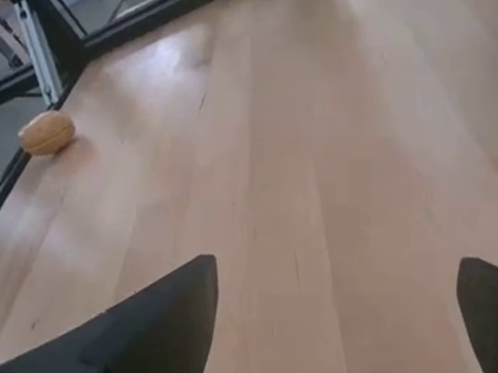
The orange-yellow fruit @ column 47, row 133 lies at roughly 46.7 centimetres from the camera.
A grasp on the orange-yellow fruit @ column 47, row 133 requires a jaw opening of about 5.5 centimetres.
